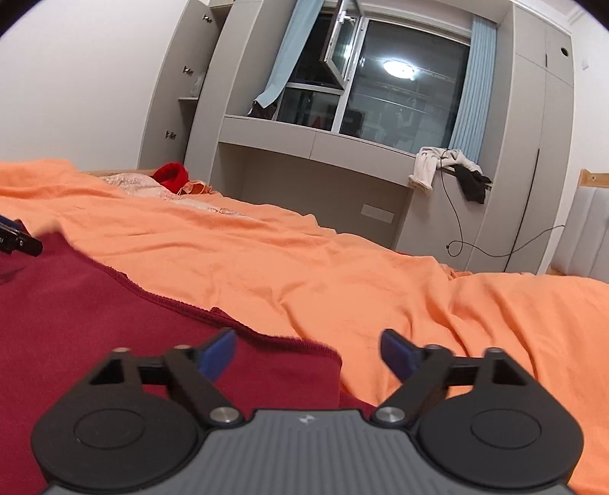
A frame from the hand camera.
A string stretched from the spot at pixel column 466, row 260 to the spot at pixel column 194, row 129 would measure 2.10 metres.
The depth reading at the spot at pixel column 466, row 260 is 1.56 metres.
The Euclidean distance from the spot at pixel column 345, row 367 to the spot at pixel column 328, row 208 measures 2.12 metres.
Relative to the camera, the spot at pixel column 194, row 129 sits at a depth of 1.81 metres.
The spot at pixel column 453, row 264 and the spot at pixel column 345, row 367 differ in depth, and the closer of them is the spot at pixel column 345, row 367.
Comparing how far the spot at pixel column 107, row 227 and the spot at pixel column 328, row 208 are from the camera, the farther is the spot at pixel column 328, row 208.
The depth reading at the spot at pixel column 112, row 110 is 1.34 metres.
